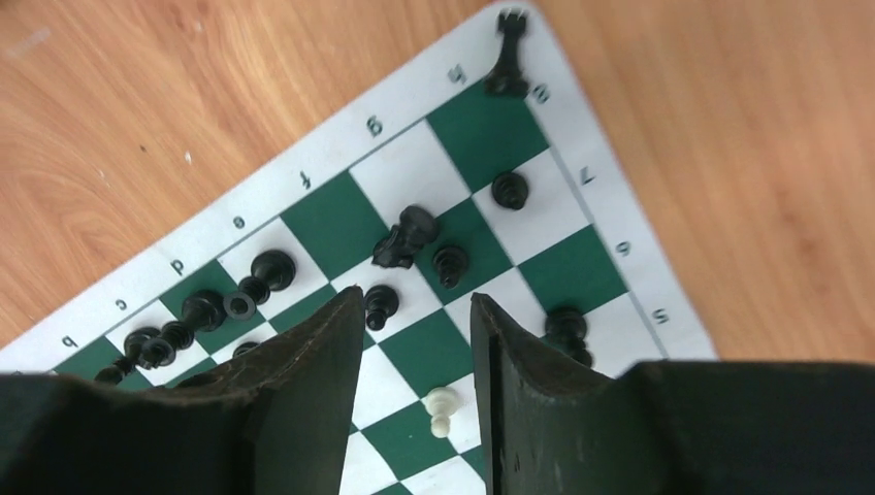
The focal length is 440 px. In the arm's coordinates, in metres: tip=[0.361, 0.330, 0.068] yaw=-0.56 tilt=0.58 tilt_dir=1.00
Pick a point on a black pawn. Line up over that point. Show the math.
Black pawn: pixel (381, 298)
Spot straight below the gripper: (420, 255)
Offset right in the picture: about -0.017 m
Offset up in the picture: about -0.018 m
Picture right, in the arm's axes = (cos(yaw), sin(yaw)) = (cos(-0.56), sin(-0.56)) = (0.847, -0.531)
Picture up, in the arm's axes = (-sin(yaw), cos(yaw)) = (0.531, 0.847)
Move = offset right * picture right + offset up * picture up = -0.017 * (0.847, -0.531) + (-0.018) * (0.531, 0.847) = (-0.024, -0.006) m
Target = tip + move = (0.361, 0.330) + (-0.024, -0.006) = (0.337, 0.324) m
Length of the move = sqrt((-0.024)^2 + (-0.006)^2) = 0.025 m
Lined up already (within 0.02 m)? 0.025 >= 0.02, so no
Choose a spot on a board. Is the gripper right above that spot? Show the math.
Board: pixel (417, 146)
Spot straight below the gripper: (420, 255)
Offset right in the picture: about 0.000 m
Offset up in the picture: about 0.046 m
Picture right, in the arm's axes = (cos(yaw), sin(yaw)) = (cos(-0.56), sin(-0.56)) = (0.847, -0.531)
Picture up, in the arm's axes = (-sin(yaw), cos(yaw)) = (0.531, 0.847)
Move = offset right * picture right + offset up * picture up = 0.000 * (0.847, -0.531) + 0.046 * (0.531, 0.847) = (0.024, 0.039) m
Target = tip + move = (0.361, 0.330) + (0.024, 0.039) = (0.385, 0.369) m
Length of the move = sqrt(0.024^2 + 0.039^2) = 0.046 m
Lined up (within 0.02 m)? 0.046 >= 0.02, so no
